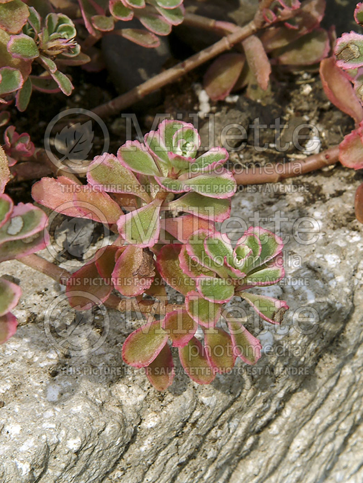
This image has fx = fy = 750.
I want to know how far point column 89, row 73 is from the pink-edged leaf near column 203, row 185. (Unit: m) 0.096
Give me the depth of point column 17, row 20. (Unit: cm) 18.5
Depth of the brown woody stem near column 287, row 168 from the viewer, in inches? 8.7
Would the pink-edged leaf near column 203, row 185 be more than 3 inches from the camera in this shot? Yes.
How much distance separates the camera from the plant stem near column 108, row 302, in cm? 18.9
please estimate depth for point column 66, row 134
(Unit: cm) 22.9
